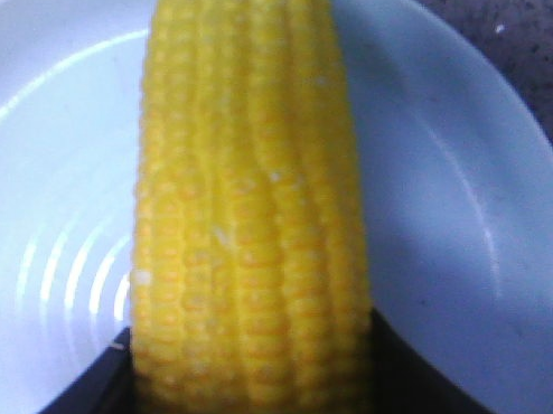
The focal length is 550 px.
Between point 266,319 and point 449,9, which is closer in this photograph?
point 266,319

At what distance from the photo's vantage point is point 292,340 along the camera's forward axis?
0.289 feet

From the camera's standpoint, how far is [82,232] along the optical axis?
14.5cm

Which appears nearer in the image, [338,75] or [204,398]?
[204,398]

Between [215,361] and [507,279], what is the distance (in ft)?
0.258

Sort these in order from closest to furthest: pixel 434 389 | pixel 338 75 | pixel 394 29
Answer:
pixel 434 389 → pixel 338 75 → pixel 394 29

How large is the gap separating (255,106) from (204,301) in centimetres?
3.4

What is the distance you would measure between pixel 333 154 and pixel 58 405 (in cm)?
5.9

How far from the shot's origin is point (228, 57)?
9.7 cm

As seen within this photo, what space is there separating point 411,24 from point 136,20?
0.220ft

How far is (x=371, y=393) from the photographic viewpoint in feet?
0.312

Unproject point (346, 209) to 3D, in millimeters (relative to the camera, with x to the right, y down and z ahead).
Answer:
(12, 1, 98)

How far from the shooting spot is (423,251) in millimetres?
140

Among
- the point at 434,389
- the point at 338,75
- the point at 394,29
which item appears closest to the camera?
the point at 434,389

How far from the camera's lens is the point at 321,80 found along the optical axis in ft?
0.331

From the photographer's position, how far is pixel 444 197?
138mm

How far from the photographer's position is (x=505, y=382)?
137 millimetres

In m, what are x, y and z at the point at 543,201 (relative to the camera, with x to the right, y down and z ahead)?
(0.059, -0.001, 0.128)

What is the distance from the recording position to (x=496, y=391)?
0.451 feet

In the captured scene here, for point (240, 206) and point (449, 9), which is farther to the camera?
point (449, 9)

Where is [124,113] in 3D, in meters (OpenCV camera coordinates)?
(-0.040, -0.025, 0.145)

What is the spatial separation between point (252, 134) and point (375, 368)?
0.045 metres

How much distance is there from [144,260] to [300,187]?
3.0 centimetres
